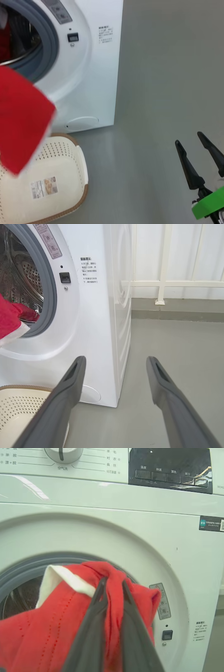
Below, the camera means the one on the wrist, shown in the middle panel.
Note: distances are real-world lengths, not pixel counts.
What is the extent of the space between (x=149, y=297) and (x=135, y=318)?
26.0 cm

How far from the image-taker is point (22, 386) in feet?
1.682

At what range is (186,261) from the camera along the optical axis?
112.5 cm

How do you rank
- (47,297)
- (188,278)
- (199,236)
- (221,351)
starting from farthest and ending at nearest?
(188,278)
(199,236)
(221,351)
(47,297)

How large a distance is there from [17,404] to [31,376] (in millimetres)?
123

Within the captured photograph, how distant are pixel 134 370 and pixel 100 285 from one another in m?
0.518

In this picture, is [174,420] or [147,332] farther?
[147,332]

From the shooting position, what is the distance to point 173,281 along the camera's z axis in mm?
1170

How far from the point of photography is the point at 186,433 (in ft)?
0.189

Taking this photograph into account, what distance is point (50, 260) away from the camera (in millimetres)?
334

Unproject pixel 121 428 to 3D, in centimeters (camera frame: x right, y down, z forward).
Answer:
(3.4, 32.2, 50.7)

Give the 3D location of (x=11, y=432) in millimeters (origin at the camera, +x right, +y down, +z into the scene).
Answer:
(-364, 349, 515)

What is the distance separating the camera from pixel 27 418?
55.9 centimetres

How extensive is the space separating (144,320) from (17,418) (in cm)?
98.2

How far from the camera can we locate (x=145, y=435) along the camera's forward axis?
0.481 m

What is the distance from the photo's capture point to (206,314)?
42.47 inches

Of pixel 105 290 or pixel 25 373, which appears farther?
pixel 25 373

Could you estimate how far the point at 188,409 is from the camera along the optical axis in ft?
0.221

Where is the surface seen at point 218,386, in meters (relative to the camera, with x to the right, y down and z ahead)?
(0.451, 0.212, 0.627)

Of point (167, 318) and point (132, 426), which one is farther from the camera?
point (167, 318)

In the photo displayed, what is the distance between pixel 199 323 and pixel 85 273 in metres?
1.021

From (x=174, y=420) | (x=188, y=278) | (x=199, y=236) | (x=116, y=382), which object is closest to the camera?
(x=174, y=420)

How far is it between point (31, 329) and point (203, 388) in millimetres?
688
